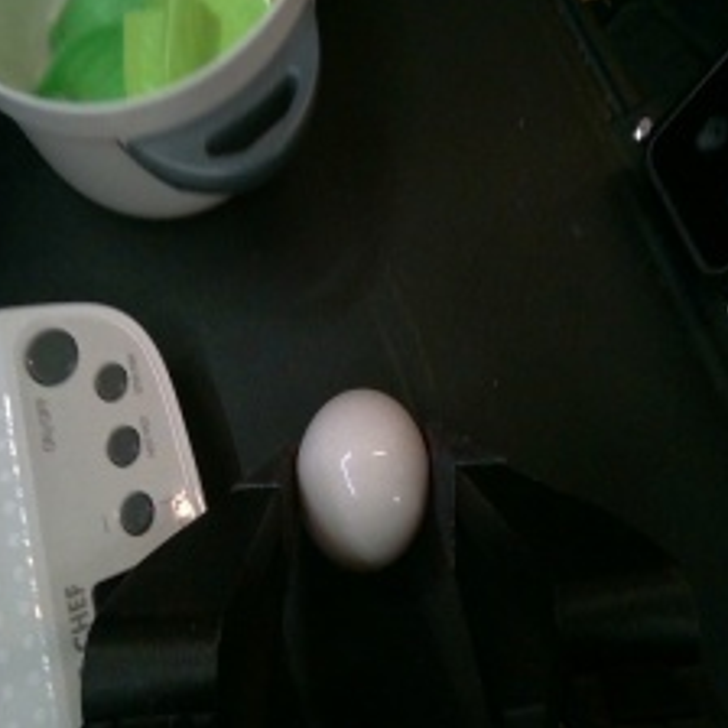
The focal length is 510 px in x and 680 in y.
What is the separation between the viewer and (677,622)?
0.072 metres

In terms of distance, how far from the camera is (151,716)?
2.67 inches

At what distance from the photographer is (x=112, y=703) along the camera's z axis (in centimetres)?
6.7

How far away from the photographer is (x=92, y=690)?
6.7 cm

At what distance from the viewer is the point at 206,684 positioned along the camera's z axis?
2.67 inches

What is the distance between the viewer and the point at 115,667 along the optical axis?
0.068 m

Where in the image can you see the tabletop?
(485,255)

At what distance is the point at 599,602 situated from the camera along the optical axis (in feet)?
0.236

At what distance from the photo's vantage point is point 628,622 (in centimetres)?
7.1

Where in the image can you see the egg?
(368, 482)

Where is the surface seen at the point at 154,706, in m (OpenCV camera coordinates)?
(-0.029, 0.035, 0.068)
